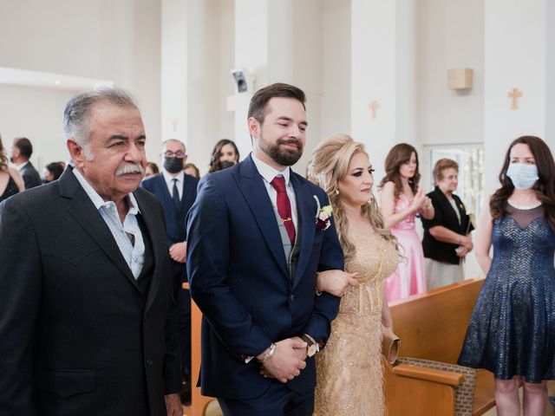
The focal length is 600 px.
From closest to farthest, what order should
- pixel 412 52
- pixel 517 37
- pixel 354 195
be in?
pixel 354 195
pixel 517 37
pixel 412 52

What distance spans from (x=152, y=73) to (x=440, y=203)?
8.67 metres

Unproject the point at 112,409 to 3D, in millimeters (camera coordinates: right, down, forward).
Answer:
(-464, 566, 1672)

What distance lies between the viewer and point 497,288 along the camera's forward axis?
3348mm

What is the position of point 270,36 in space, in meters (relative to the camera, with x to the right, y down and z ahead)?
(-0.11, -2.78, 9.67)

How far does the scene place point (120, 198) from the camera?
1861mm

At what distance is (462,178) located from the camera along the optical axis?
9641 mm

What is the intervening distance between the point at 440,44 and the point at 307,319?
326 inches

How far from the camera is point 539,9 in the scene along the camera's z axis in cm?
691

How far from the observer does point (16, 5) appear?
10484 millimetres

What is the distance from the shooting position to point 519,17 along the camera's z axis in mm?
7074

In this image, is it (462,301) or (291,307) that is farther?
(462,301)

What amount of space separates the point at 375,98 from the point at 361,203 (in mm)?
6117

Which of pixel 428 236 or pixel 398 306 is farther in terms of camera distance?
pixel 428 236

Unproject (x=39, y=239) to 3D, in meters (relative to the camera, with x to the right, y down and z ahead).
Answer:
(-0.64, 0.08, 1.59)

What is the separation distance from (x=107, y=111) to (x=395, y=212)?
3.68 meters

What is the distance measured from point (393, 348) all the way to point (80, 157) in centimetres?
182

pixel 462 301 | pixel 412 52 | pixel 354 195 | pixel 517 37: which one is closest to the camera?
pixel 354 195

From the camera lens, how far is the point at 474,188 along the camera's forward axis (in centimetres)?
951

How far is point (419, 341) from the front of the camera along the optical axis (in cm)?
381

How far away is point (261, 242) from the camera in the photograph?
2.14 meters

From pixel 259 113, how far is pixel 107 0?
10763mm

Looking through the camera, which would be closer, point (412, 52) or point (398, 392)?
point (398, 392)
